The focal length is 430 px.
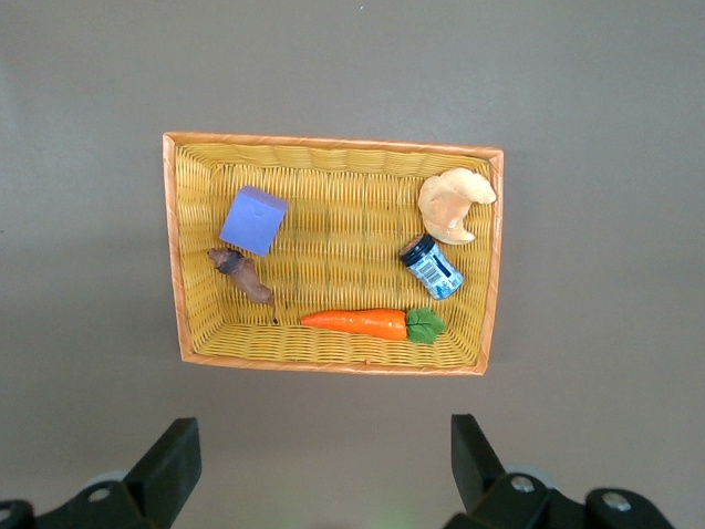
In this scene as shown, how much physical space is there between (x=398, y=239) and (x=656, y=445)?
50.4 cm

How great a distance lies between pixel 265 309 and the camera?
59.0 centimetres

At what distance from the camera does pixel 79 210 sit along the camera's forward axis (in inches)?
22.44

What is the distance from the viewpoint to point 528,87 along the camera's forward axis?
53.5cm

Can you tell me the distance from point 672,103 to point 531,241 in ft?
0.80

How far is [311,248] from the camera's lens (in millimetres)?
574

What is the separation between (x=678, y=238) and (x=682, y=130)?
0.14 m

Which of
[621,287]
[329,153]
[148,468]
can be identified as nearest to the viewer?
[148,468]

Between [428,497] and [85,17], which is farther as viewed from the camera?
[428,497]

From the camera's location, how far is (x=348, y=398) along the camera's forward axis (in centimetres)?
61.9

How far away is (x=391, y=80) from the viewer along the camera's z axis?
534mm

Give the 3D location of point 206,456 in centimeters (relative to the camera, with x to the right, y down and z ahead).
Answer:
(-21.9, 28.8, 63.8)

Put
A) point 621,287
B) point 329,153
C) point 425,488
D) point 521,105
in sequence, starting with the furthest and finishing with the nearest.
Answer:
point 425,488
point 621,287
point 521,105
point 329,153

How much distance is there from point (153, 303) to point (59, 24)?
365mm

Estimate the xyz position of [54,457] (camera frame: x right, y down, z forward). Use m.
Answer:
(-0.447, 0.290, 0.639)

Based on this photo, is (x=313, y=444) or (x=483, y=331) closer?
(x=483, y=331)

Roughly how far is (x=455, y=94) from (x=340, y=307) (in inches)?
12.36

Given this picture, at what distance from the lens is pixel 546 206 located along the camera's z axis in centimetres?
56.4

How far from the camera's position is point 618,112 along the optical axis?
0.54 meters

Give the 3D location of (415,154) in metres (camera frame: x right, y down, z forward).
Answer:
(0.073, -0.128, 0.497)

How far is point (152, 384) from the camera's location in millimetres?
617

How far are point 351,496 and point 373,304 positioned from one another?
307mm
